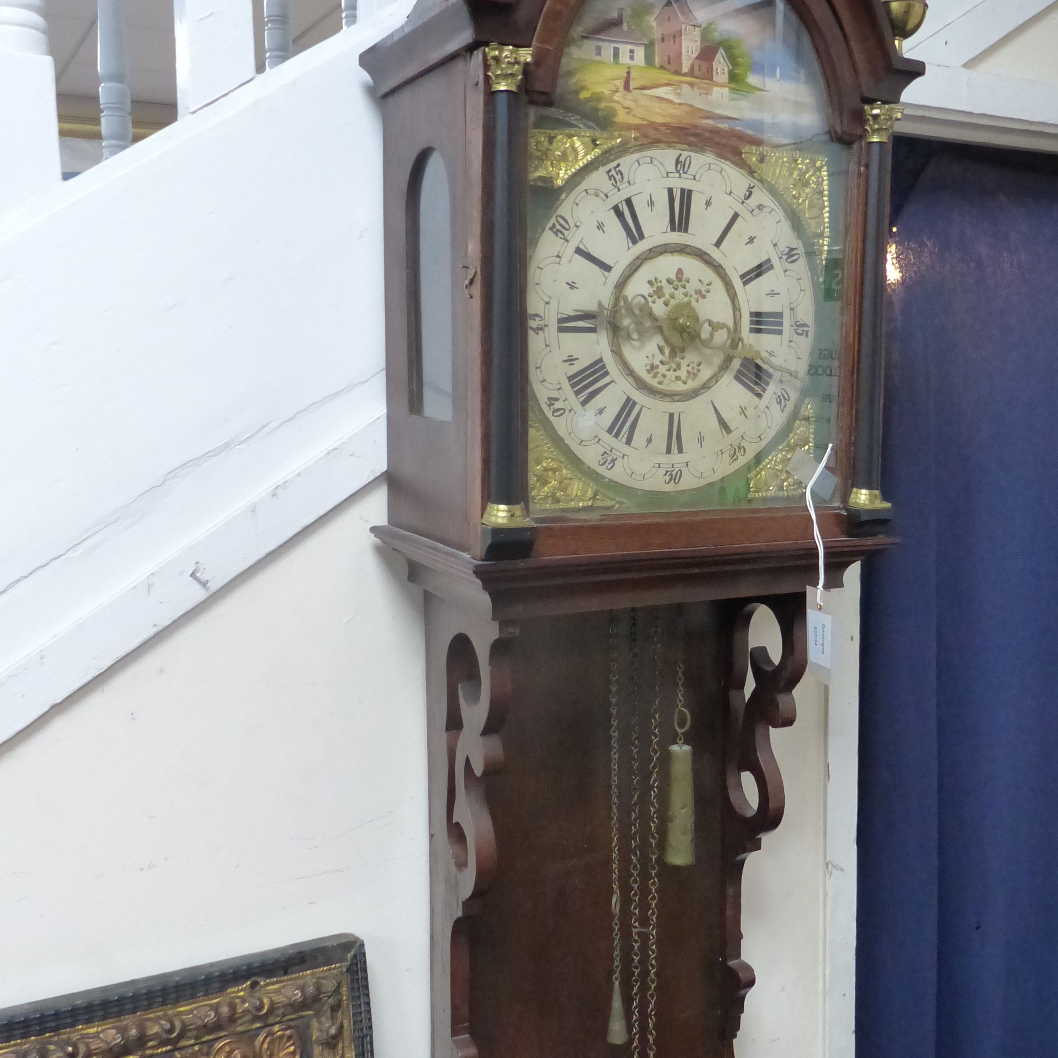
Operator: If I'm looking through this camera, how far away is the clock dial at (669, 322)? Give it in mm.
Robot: 1195
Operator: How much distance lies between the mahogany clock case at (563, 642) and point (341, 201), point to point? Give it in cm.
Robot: 38.6
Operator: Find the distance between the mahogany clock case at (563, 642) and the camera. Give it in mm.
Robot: 1355
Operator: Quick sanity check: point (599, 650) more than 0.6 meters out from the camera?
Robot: yep
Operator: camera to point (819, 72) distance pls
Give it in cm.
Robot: 123.6
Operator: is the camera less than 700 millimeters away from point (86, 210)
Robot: nope
